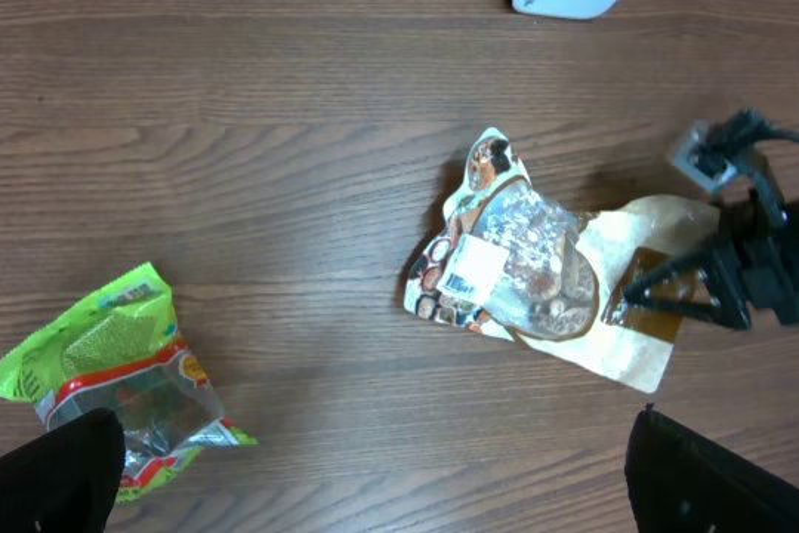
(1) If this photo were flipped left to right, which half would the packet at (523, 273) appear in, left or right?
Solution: Left.
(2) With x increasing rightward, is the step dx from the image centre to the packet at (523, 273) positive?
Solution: Yes.
